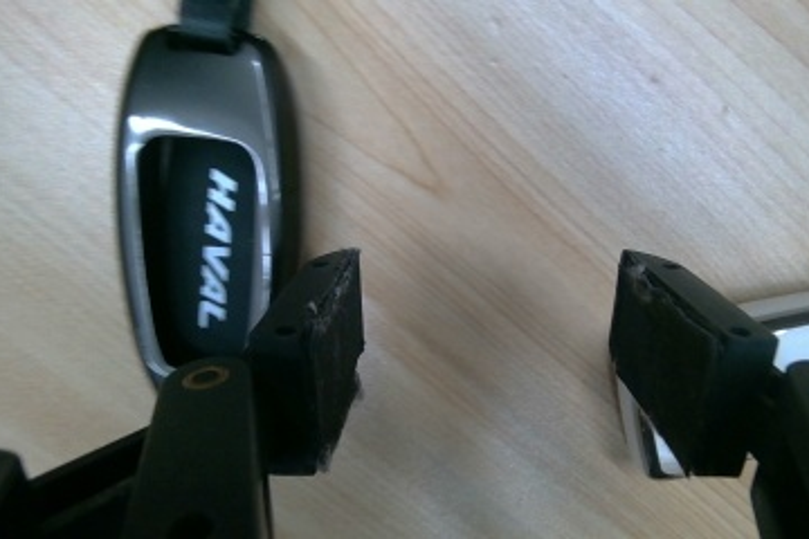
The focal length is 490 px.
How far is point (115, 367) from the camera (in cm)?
12.9
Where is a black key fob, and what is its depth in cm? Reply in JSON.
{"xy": [210, 227], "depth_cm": 11.3}
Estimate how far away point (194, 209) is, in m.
0.11
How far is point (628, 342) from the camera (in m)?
0.10
